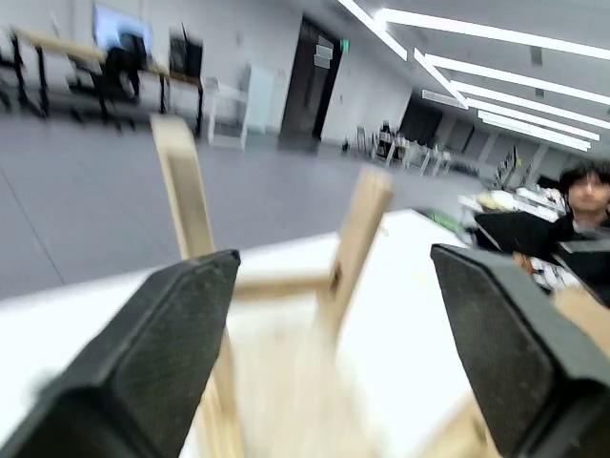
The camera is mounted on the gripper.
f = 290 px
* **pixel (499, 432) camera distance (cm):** 6
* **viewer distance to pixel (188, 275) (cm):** 7
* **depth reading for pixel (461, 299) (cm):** 8
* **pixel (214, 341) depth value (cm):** 8
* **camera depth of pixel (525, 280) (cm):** 6
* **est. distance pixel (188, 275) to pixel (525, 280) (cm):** 8
